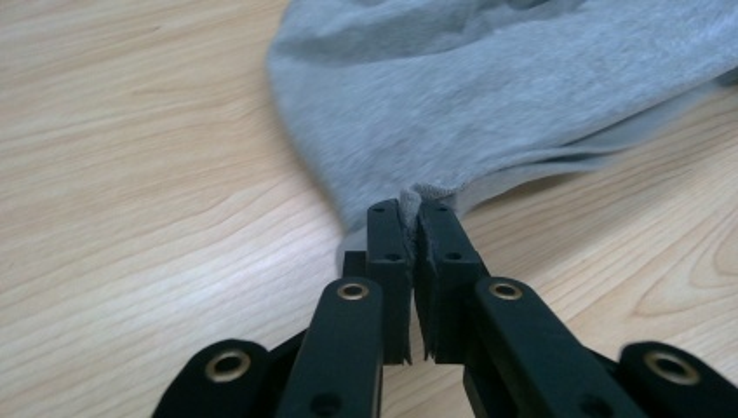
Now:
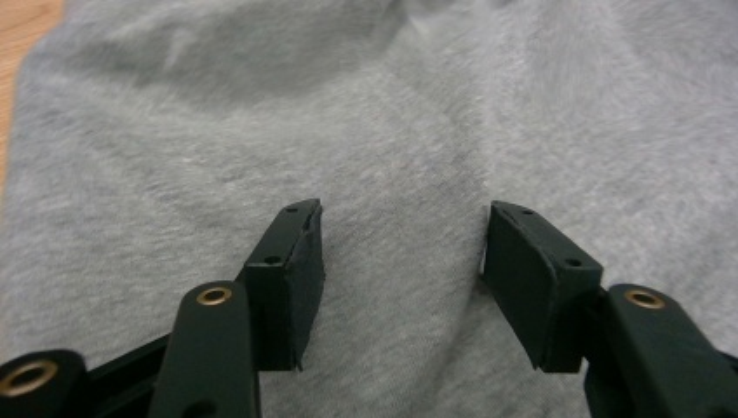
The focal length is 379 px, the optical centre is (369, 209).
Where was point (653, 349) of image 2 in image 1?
on the gripper
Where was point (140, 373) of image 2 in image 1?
on the gripper
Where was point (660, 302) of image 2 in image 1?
on the gripper
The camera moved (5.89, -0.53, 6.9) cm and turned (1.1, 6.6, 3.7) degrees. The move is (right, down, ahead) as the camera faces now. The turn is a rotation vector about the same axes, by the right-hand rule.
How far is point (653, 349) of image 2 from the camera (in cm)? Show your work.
Same point in image 1: it moves with the camera, so can't triangulate
Estimated depth ≈ 5.6 cm
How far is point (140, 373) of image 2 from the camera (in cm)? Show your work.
Same point in image 1: it moves with the camera, so can't triangulate
Estimated depth ≈ 6.5 cm
